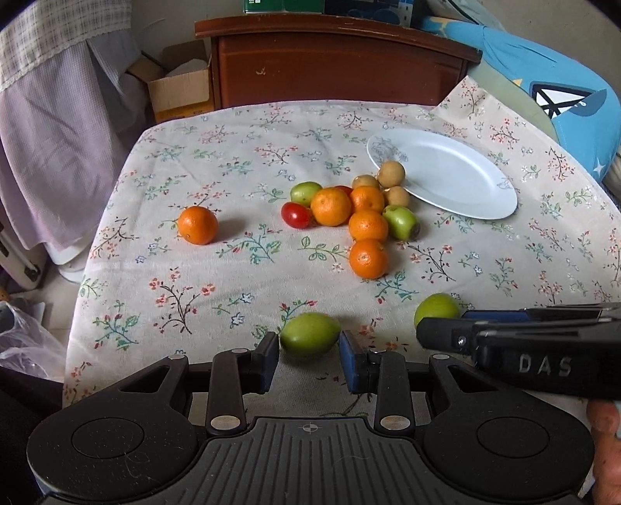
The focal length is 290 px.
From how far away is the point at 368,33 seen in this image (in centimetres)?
33.1

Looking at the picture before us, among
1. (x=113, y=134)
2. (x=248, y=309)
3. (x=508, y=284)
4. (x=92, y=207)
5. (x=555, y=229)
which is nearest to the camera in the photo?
(x=248, y=309)

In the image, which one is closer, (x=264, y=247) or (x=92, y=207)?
(x=264, y=247)

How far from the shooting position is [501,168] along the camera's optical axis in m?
0.38

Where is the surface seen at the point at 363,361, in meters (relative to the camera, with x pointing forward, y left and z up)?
(0.108, -0.020, -0.036)

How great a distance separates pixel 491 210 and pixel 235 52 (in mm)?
411

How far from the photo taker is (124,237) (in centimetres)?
23.1

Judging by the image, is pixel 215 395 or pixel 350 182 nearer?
pixel 215 395

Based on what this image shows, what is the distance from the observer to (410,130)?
0.38m

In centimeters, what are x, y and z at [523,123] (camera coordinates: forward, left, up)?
(32.4, -33.5, 22.9)

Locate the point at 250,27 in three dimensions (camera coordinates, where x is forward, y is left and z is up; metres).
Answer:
(0.298, 0.087, 0.340)

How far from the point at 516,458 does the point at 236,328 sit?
0.17m

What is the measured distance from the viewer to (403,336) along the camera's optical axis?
0.19m

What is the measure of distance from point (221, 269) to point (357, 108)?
38.6 cm

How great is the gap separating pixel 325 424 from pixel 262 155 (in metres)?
0.33

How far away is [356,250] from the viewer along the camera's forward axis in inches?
8.19

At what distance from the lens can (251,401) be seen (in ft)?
0.50

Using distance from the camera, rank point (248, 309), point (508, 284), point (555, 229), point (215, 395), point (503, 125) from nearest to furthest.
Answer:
point (215, 395) < point (248, 309) < point (508, 284) < point (555, 229) < point (503, 125)

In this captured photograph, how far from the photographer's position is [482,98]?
15.49 inches

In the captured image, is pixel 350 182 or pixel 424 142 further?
pixel 424 142

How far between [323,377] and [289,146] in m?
0.28

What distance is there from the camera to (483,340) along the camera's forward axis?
9.3 centimetres

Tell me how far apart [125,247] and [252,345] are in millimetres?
154
